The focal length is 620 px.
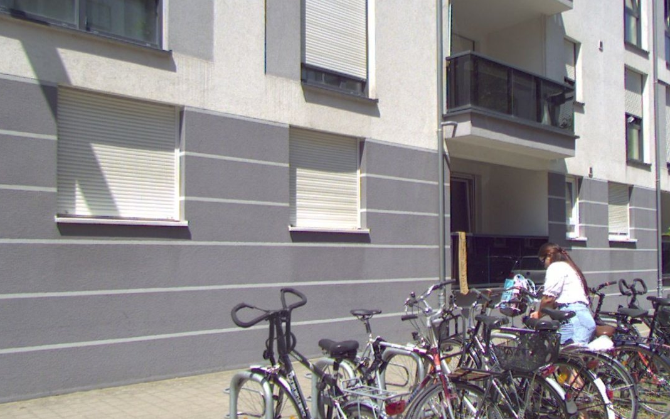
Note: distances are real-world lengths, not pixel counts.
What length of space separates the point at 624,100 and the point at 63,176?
1312cm

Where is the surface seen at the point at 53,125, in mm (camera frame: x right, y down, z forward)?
(-2814, -803, 6246)

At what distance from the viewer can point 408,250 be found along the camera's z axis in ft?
31.7

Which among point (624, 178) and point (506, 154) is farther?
point (624, 178)

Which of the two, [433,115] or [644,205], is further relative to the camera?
[644,205]

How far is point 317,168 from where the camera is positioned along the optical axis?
28.7 feet

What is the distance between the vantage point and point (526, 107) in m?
13.1

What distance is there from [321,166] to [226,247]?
198 centimetres

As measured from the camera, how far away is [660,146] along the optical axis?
53.2 feet

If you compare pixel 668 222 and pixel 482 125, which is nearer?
pixel 482 125

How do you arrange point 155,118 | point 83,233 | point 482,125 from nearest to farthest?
point 83,233 → point 155,118 → point 482,125

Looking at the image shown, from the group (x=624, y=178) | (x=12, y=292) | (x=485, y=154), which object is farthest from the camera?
(x=624, y=178)

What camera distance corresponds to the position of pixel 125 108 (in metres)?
6.94

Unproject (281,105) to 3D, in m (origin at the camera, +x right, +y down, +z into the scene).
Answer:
(-0.69, -1.31, 8.23)

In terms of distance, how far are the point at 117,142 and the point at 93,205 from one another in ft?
2.38

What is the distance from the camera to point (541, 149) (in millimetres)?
11750

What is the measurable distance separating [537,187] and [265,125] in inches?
275

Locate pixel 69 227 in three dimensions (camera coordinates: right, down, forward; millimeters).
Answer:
(-2682, 174, 6284)

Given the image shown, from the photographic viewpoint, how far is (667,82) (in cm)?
1685

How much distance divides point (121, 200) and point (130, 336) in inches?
56.2

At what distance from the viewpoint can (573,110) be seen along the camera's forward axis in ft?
43.7

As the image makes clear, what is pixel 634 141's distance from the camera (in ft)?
52.1

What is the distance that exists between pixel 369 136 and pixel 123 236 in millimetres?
4024
